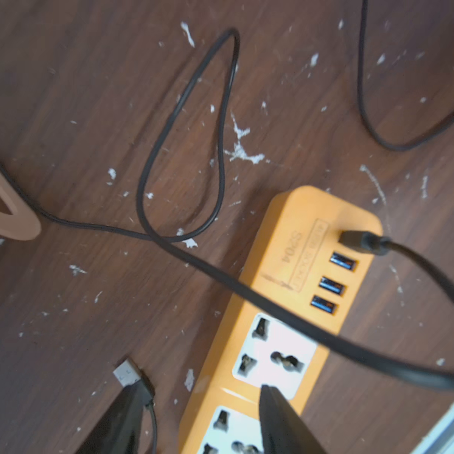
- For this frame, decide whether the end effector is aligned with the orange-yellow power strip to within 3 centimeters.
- no
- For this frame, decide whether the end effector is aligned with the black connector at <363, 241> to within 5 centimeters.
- no
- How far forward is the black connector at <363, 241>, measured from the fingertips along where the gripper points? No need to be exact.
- 4 centimeters
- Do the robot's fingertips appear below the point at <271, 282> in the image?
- yes
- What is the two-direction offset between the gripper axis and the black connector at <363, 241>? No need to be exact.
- 7 centimeters to the right and 4 centimeters up
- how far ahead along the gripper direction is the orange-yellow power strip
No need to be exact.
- 5 centimeters
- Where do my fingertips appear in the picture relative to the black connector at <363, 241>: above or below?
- below
